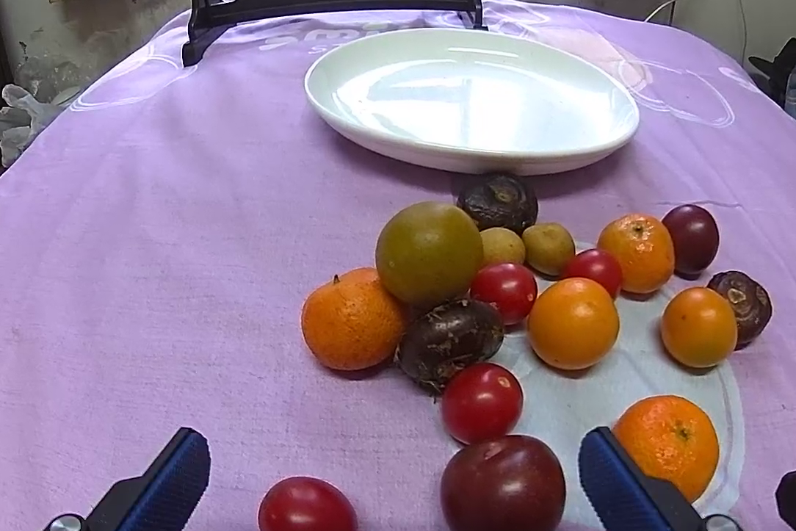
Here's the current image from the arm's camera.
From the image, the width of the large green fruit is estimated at 1.5 inches.
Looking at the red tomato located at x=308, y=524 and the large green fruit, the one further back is the large green fruit.
